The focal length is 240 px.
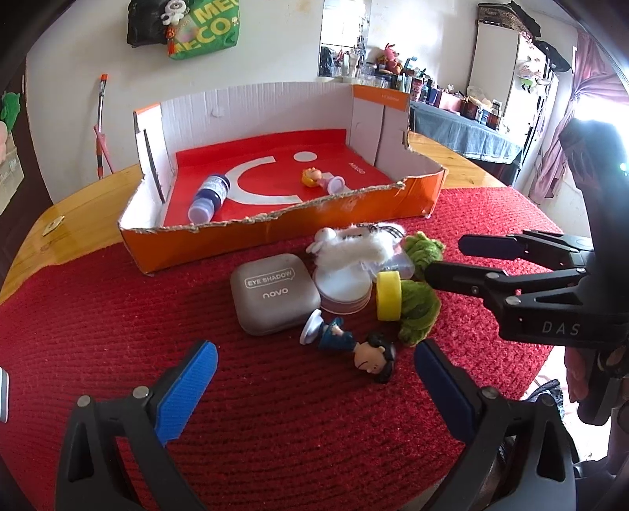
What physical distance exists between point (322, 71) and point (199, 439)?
153.0cm

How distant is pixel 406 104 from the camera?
7.94 inches

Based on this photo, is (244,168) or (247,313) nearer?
(247,313)

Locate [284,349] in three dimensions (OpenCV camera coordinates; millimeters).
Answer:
(-17, 43, 129)

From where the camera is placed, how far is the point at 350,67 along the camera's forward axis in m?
0.982

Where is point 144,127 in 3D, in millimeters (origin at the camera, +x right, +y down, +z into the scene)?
(-164, -139, 155)

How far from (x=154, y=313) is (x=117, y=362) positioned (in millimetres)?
44

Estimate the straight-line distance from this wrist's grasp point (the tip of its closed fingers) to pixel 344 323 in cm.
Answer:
2.2

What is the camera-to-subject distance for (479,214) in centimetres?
24.6

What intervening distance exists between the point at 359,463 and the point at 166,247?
172mm

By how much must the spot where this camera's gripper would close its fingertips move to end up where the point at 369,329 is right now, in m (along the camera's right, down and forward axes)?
(0.033, 0.000, 0.009)

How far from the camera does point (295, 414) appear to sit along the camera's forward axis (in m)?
0.104

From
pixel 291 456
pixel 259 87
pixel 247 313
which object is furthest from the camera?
pixel 259 87

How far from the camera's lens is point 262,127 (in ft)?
0.942

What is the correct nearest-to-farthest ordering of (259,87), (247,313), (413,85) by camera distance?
(247,313)
(259,87)
(413,85)

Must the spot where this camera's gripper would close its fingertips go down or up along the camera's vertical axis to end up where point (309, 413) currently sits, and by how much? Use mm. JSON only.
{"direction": "down", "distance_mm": 36}

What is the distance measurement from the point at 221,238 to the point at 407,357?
0.139 meters

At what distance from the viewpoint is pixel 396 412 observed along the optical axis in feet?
0.346

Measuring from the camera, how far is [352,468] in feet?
0.281

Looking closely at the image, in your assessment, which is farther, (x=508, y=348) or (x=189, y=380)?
(x=508, y=348)

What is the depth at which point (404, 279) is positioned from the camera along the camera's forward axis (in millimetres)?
147

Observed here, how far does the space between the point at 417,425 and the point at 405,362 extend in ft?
0.125

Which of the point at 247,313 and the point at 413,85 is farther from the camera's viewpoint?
the point at 413,85

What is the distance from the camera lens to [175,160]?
265 millimetres

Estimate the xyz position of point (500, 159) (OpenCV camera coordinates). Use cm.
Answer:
(112.7, -68.8, 102.1)

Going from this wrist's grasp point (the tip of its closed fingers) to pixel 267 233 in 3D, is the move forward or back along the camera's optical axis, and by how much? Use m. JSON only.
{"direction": "forward", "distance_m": 0.035}

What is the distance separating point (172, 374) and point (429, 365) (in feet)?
0.336
